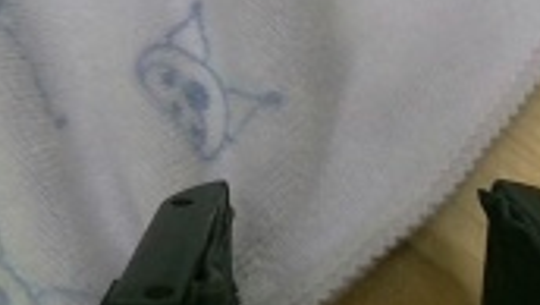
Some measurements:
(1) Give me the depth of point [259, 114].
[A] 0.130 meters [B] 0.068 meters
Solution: A
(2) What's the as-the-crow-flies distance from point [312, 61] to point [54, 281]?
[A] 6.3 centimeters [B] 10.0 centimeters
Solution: A
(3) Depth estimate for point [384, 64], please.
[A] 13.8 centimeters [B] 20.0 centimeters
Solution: A
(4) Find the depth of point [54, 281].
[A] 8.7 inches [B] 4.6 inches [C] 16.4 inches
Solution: B
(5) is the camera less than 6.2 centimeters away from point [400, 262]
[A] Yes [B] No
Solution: B
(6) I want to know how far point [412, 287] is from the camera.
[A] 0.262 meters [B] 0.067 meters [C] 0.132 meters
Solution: C
